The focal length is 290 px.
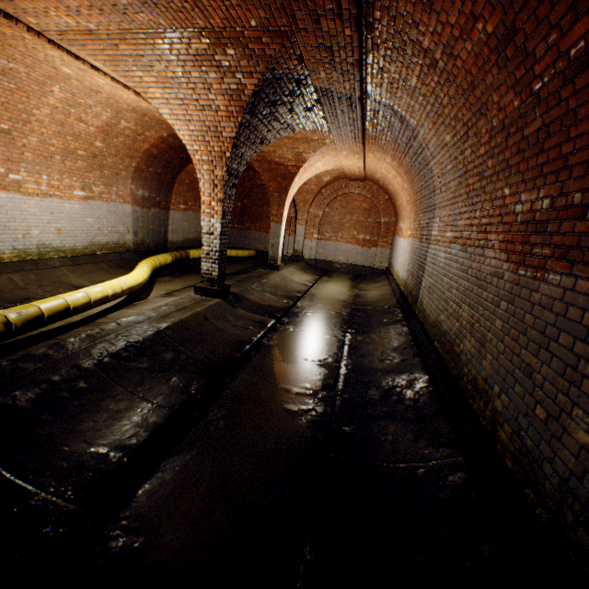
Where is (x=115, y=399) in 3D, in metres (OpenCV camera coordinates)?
(-2.05, 1.21, 3.38)

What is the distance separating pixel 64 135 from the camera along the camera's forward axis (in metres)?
7.46

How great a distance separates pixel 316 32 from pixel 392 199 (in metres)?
10.8

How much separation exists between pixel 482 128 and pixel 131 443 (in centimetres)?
507

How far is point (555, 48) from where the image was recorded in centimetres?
203

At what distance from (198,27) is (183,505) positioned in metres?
5.69

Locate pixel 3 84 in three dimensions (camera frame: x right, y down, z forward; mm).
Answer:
(-5703, -4117, 5766)

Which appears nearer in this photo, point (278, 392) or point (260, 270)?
point (278, 392)

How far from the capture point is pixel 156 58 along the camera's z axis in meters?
4.76

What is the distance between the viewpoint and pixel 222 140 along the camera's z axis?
5824mm

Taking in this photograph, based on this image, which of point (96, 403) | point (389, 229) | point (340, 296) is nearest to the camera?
point (96, 403)

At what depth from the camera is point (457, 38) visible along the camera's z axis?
292cm

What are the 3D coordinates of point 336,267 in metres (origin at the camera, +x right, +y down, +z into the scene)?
(2.31, -1.50, 16.23)

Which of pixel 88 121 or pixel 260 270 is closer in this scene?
pixel 88 121

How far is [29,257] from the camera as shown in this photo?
24.7 feet

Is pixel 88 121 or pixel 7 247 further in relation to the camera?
pixel 88 121

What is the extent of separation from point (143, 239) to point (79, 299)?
6.67 meters

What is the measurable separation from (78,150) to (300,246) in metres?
10.1

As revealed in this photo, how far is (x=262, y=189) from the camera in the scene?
16.7 metres

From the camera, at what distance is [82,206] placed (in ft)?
28.3

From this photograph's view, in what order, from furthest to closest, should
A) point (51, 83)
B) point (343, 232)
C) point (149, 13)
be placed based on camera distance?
point (343, 232)
point (51, 83)
point (149, 13)

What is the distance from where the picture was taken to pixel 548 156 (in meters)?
2.32

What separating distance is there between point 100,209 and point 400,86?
906 centimetres
